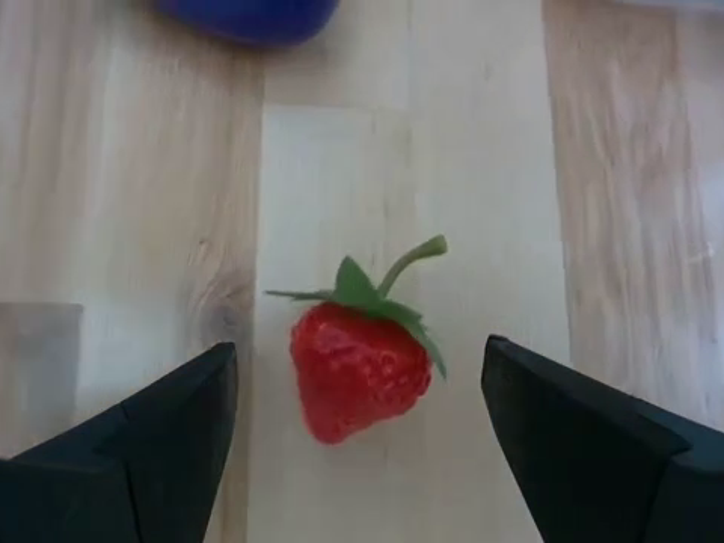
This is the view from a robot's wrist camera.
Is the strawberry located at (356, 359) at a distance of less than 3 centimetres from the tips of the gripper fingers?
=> yep
